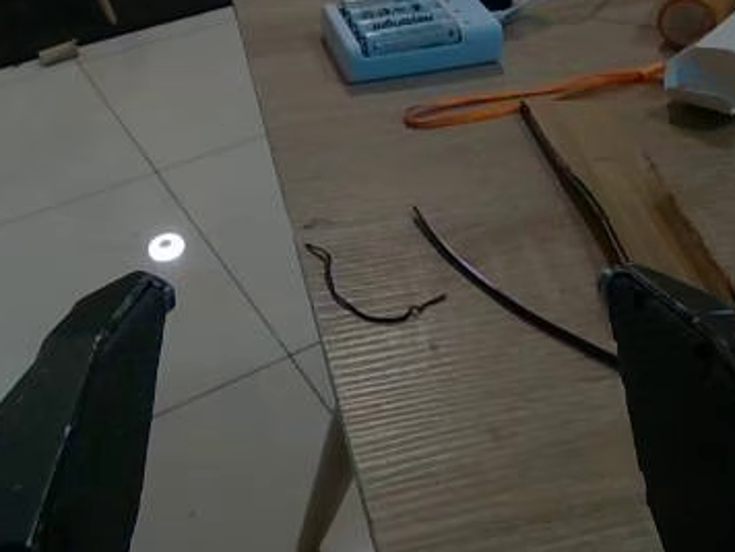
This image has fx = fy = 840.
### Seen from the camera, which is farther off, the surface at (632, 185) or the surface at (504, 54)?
surface at (504, 54)

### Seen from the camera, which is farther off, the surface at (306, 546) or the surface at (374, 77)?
surface at (306, 546)

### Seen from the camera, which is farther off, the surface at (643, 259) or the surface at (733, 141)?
surface at (733, 141)

